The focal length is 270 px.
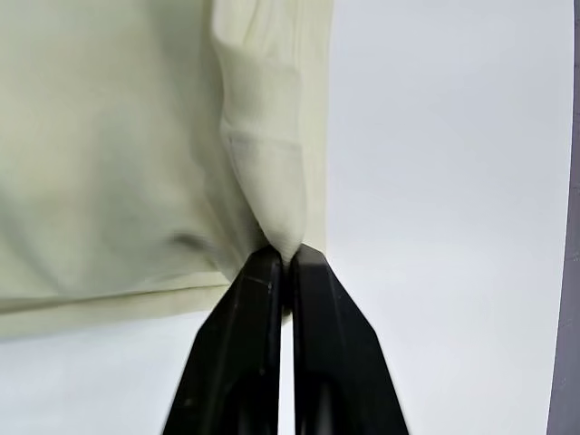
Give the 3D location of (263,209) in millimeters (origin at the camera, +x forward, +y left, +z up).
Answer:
(82, 8, 7)

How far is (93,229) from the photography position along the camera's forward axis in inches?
3.70

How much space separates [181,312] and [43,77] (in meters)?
0.097

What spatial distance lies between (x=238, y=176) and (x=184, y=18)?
2.58 inches

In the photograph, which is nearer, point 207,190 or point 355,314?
point 355,314

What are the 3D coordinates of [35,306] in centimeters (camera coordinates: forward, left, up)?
(9.3, 8.6, -2.5)

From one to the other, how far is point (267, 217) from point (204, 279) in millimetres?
40

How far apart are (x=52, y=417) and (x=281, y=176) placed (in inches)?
4.58

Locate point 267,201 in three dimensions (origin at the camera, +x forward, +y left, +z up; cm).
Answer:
(8.2, 0.6, 0.9)

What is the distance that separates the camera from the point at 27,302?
9.1 centimetres

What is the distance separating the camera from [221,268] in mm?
100

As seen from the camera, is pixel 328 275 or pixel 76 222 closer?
pixel 328 275

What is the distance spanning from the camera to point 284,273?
78 mm

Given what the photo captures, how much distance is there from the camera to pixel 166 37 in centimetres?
10.0

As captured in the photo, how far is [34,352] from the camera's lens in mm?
91

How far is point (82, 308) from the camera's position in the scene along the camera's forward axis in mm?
97

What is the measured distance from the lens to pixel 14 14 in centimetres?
8.6

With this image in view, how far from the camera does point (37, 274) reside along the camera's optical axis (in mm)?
92

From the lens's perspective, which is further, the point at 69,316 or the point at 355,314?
the point at 69,316

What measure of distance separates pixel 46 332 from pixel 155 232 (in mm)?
51

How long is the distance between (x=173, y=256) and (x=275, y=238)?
4.1 cm
